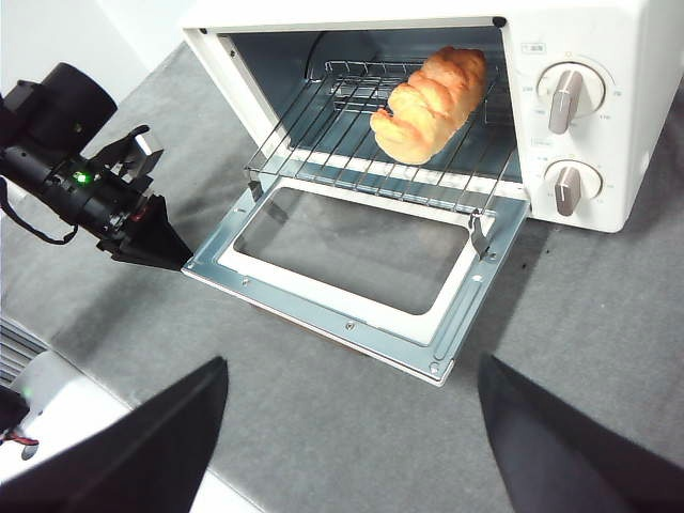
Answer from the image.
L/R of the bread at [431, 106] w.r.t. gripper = right
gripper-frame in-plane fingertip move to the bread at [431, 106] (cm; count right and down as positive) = 6, -4
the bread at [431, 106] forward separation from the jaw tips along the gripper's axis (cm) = 28
